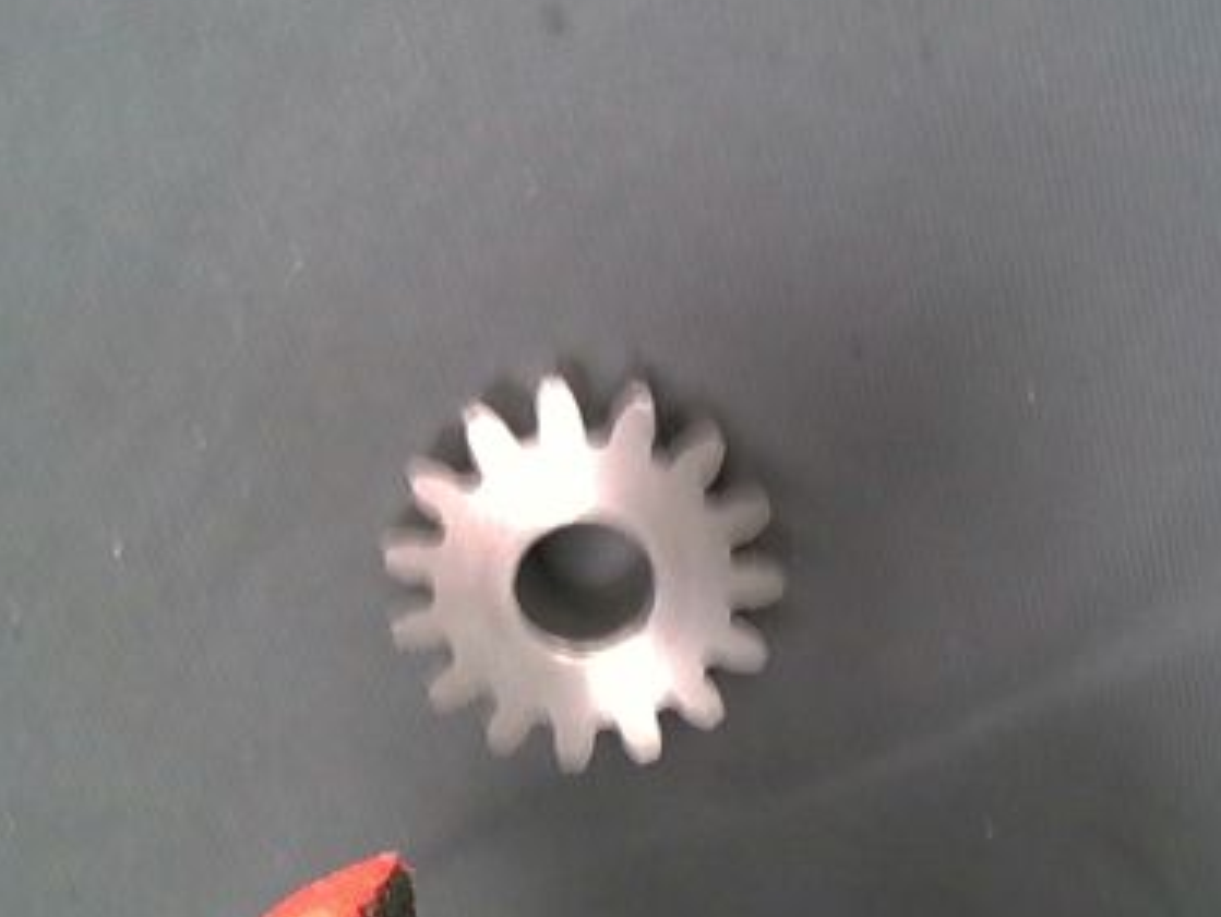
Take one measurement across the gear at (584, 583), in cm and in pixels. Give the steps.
True size ≈ 3.8 cm
Edge pixels: (556, 377), (604, 727)
Size in the image = √((604 - 556)² + (727 - 377)²) = 353 px
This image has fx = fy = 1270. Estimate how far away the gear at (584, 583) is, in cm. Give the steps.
Depth = focal length · true size / size in the image = 1270 · 3.8 / 353 = 13.7 cm
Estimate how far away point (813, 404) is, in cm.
15.3
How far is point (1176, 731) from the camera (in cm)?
17.2
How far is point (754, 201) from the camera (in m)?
0.14
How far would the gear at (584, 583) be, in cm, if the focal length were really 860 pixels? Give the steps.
Depth = focal length · true size / size in the image = 860 · 3.8 / 353 = 9.3 cm
